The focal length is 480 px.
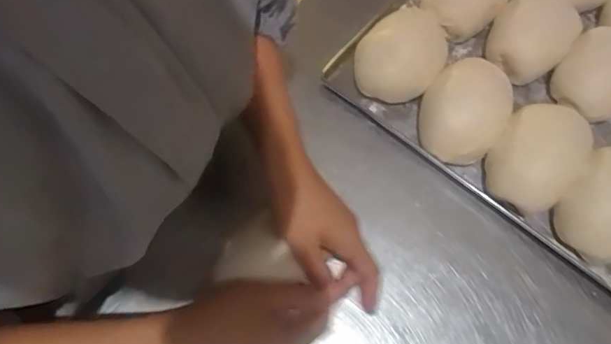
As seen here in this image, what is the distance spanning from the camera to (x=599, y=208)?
47.4cm

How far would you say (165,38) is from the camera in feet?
0.735

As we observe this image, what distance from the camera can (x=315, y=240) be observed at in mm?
394

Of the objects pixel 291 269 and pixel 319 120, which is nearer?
pixel 291 269

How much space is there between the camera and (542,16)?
1.765 ft

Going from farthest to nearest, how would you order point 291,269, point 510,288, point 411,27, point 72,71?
point 411,27 > point 510,288 > point 291,269 > point 72,71

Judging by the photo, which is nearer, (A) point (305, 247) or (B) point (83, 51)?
(B) point (83, 51)

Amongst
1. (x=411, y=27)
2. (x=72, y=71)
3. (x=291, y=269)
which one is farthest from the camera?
(x=411, y=27)

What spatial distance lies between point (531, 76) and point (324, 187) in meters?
0.304

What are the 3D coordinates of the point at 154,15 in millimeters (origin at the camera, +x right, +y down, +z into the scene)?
(-70, -72, 215)

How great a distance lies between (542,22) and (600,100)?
0.107 m

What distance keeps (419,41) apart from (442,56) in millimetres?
32

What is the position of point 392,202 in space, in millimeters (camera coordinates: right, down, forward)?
(90, 31, 499)

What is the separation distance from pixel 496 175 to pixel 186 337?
34.0 centimetres

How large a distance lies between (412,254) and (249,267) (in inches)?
6.98

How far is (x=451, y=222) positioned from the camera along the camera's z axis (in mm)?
498

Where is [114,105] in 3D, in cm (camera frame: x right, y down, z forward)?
(-8.4, -2.9, 20.7)

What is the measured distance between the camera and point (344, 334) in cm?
45.4

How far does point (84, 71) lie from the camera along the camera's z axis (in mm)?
192

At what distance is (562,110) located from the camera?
51.7 centimetres

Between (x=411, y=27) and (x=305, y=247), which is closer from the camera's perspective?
(x=305, y=247)

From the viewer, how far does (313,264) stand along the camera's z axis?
1.296 ft

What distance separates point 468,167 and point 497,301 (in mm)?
141
